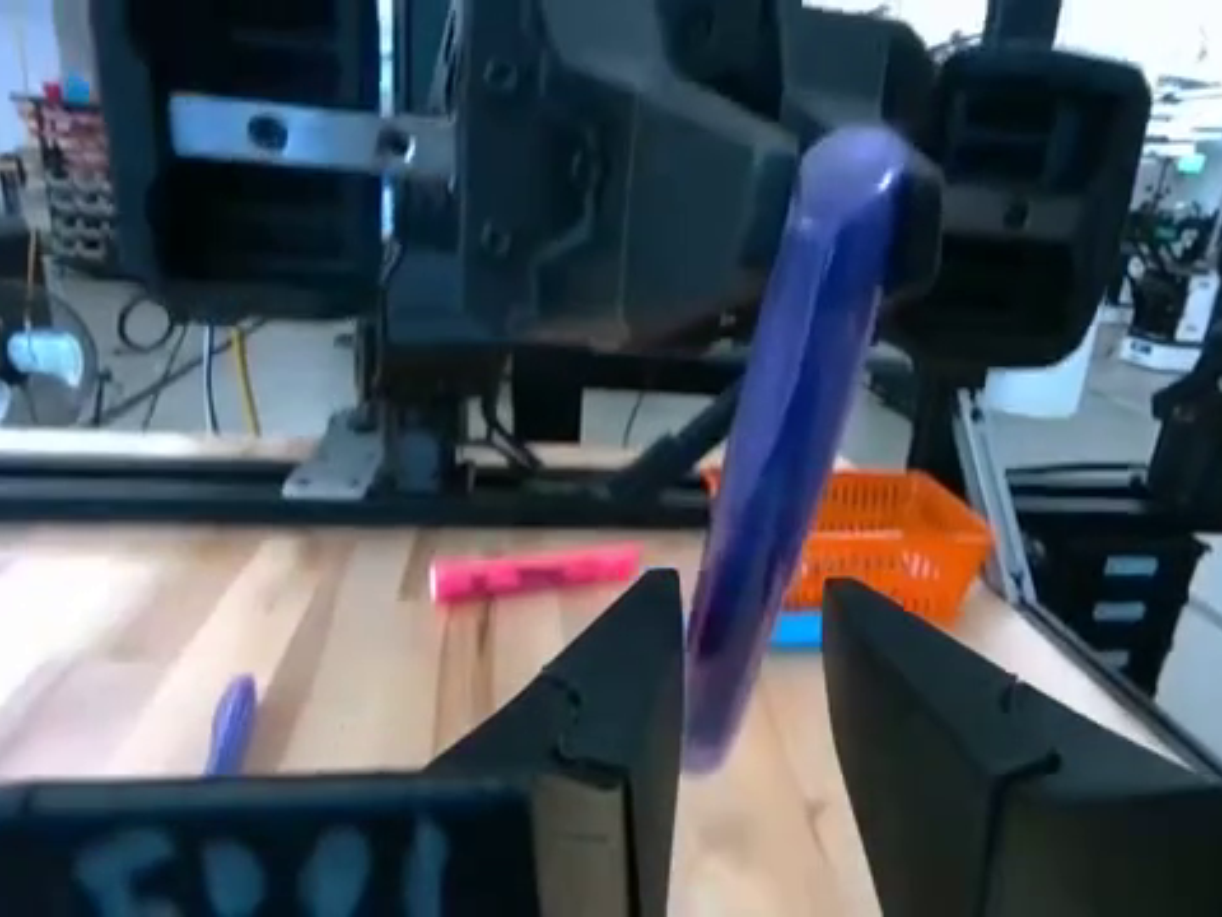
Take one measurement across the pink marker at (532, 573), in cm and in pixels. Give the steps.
Actual size ≈ 11.7 cm
Opposite edges: (430, 582), (638, 564)
Size in the image = √((638 - 430)² + (582 - 564)²) = 209 px
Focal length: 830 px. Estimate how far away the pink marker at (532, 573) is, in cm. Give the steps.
Distance from the camera = focal length × actual size / size in the image = 830 × 11.7 / 209 = 46.5 cm
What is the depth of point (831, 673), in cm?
9.8
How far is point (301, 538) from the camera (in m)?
0.50
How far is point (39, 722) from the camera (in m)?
0.33
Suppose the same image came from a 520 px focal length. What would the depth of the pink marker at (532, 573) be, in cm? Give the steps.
Distance from the camera = focal length × actual size / size in the image = 520 × 11.7 / 209 = 29.1 cm
